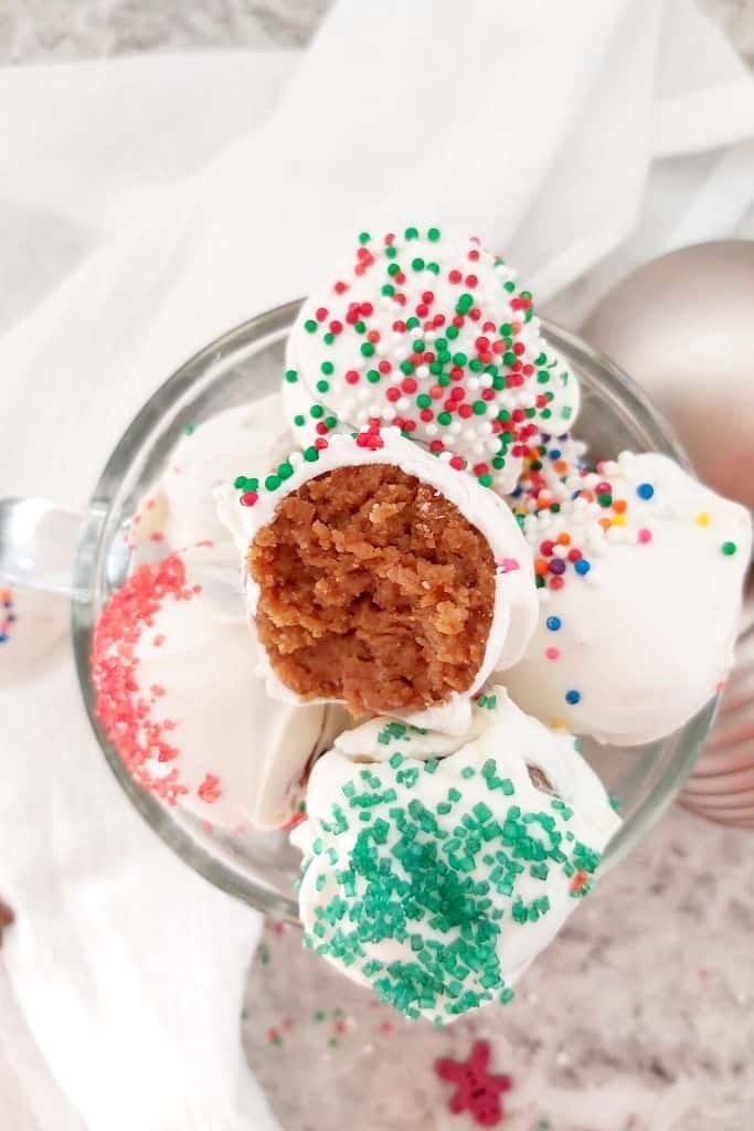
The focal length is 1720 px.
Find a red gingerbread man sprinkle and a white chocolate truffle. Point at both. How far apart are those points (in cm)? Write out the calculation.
Red gingerbread man sprinkle: pixel (475, 1086), depth ≈ 26.4 cm
White chocolate truffle: pixel (448, 855), depth ≈ 18.7 cm
Offset across the image ≈ 4.9 cm
Depth offset = 26.4 − 18.7 = 7.7 cm
Total distance = √(offset across the image² + depth offset²) = √(4.9² + 7.7²) = 9.1 cm
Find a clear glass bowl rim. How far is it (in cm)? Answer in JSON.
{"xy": [98, 549], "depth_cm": 23.7}
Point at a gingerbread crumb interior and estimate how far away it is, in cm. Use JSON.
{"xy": [373, 591], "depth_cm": 18.2}
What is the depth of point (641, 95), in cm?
25.7
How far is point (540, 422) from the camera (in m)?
0.207
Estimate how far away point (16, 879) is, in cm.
26.0
